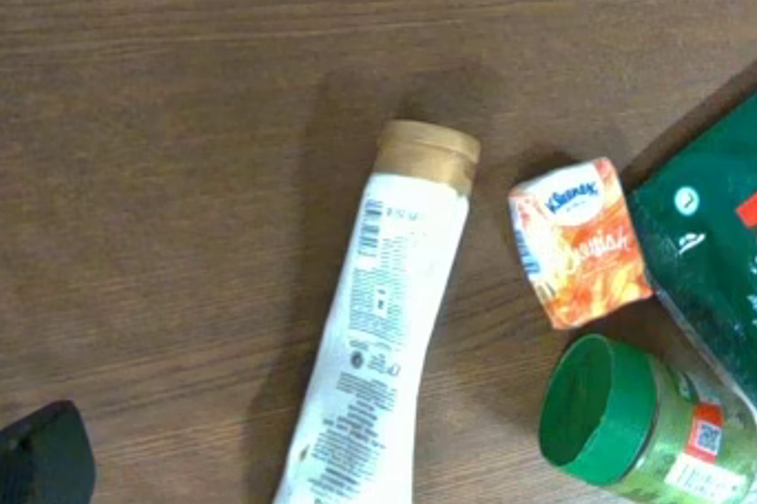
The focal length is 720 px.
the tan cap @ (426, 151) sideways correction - 10 millimeters to the left.
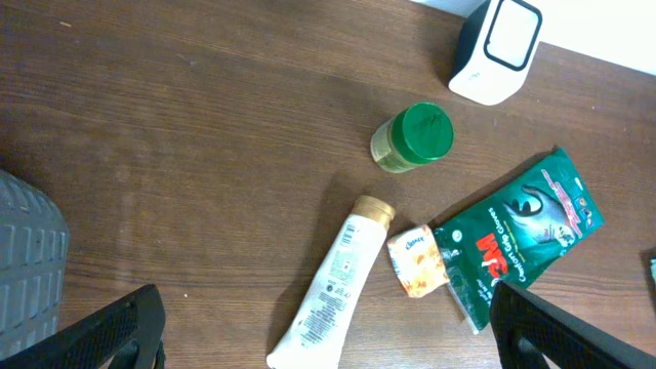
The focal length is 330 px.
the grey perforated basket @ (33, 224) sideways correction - 199 millimeters to the left.
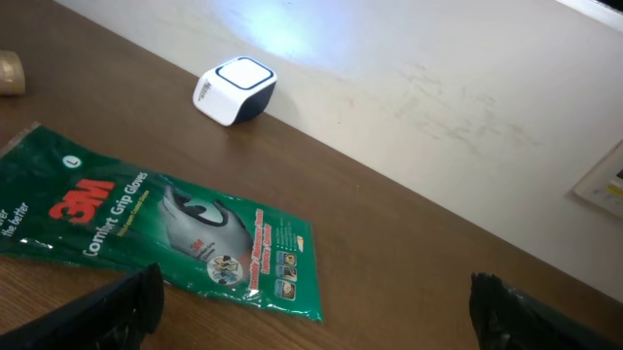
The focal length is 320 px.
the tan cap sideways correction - 332 millimeters to the left.
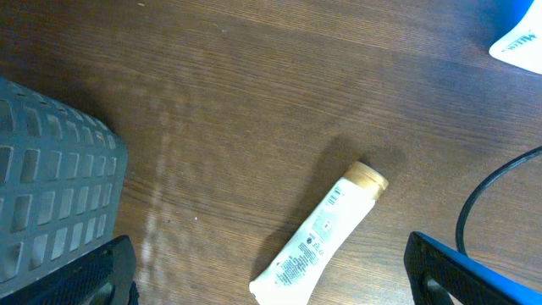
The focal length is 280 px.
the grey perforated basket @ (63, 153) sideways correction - 180 millimeters to the left.
